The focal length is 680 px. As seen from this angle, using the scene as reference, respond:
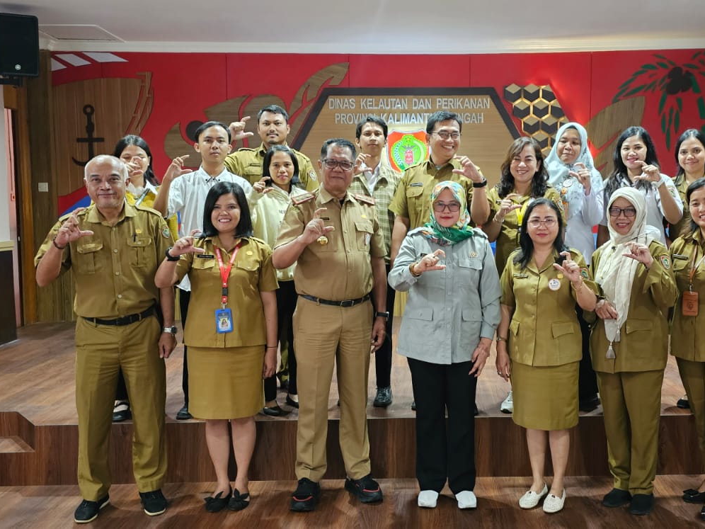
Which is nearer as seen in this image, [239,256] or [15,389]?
[239,256]

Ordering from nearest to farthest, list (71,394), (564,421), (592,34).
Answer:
(564,421) → (71,394) → (592,34)

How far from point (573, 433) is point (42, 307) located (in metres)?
5.62

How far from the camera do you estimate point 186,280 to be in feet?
11.8

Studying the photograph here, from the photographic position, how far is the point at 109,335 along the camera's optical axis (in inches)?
119

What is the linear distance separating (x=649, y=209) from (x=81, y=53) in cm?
581

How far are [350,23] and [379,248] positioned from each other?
11.7 ft

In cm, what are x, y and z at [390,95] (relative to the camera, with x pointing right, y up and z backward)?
(39, 169, -678)

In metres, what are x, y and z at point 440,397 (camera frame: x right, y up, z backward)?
(0.39, -0.59, -2.98)

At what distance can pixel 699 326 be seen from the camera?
2763 millimetres

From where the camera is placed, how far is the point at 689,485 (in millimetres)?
3168

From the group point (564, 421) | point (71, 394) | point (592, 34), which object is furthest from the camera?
point (592, 34)

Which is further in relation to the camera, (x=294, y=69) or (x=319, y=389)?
(x=294, y=69)

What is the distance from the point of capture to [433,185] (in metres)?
3.28

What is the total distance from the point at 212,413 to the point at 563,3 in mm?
4251

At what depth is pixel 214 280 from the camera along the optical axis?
9.87 feet

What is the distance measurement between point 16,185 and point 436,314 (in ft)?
18.3

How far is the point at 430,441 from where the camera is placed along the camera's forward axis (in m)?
2.99

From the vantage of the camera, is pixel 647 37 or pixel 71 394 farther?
pixel 647 37

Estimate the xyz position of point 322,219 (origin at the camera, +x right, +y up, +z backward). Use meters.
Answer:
(-0.12, 0.19, -2.93)

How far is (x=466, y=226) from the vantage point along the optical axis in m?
2.90

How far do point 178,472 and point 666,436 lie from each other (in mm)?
2501

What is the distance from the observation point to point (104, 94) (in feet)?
23.0
